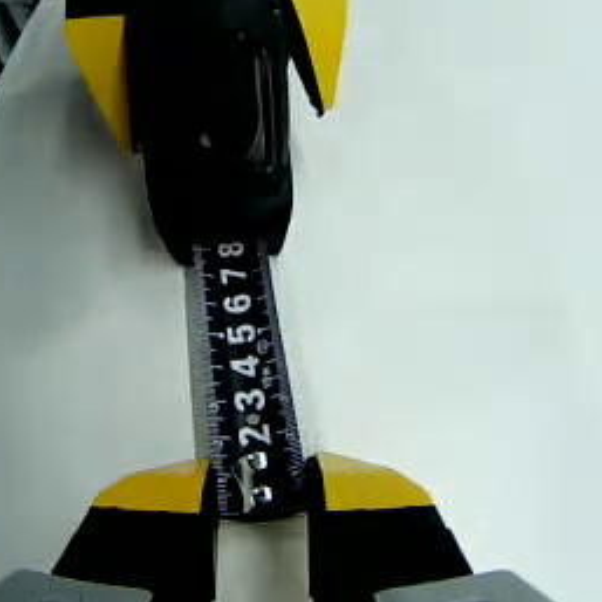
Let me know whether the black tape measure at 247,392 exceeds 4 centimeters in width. No
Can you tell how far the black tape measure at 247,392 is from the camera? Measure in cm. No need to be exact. 13
